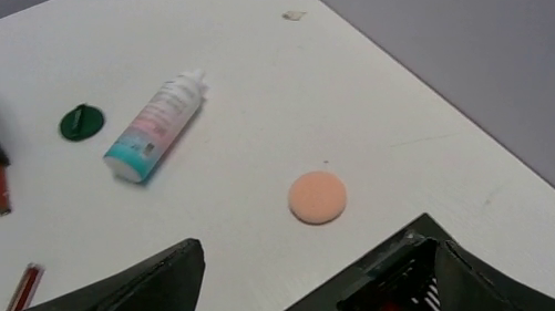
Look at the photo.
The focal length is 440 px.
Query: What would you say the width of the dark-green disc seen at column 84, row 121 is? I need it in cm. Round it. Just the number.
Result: 5
